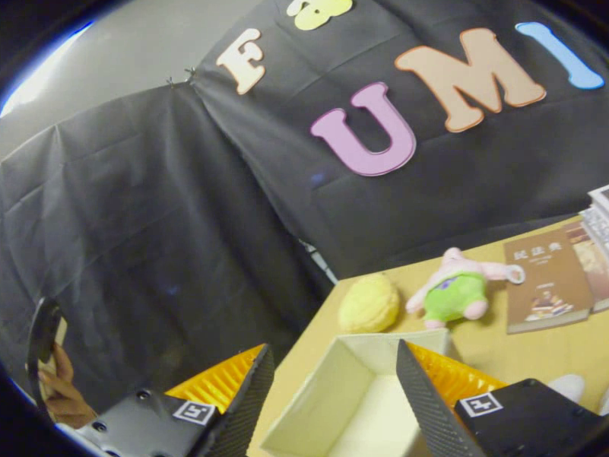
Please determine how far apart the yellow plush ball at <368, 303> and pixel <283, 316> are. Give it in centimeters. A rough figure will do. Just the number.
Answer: 45
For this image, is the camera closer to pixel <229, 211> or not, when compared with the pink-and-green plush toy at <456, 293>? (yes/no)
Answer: no
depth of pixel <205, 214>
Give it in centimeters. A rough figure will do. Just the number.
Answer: 86
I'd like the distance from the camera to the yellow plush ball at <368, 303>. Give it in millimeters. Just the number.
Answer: 531
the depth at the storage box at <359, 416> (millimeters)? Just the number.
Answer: 309
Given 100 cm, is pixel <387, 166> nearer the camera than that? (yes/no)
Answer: yes
